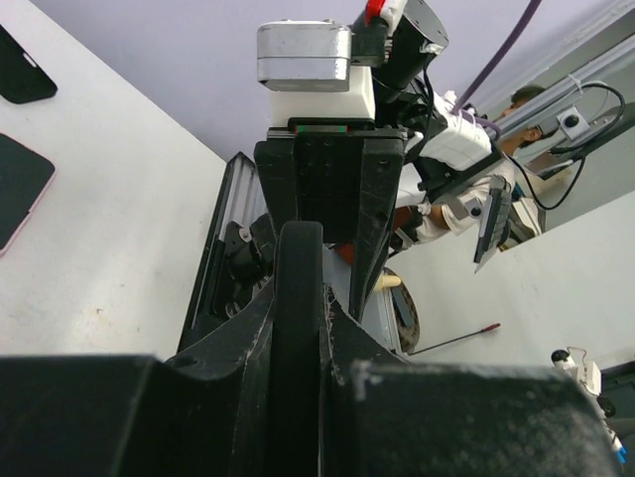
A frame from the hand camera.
Input: Is pixel <64, 176> set back farther from the camera than pixel <234, 441>? Return JSON.
Output: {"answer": true}
Input: Tell which is farther away: pixel <106, 191> or pixel <589, 27>. Return JSON.
Output: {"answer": "pixel <589, 27>"}
Input: Pixel <106, 191> is how far from pixel <234, 441>? Give it in cm. Return JSON.
Output: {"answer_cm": 54.3}
Input: Measure how far pixel <84, 87> and pixel <33, 161> are from each other. Give it in cm. Return JSON.
Output: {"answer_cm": 19.3}
Input: As seen in the photo, which lies farther from the camera: pixel <33, 161> or pixel <84, 87>? Return JSON.
Output: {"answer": "pixel <84, 87>"}
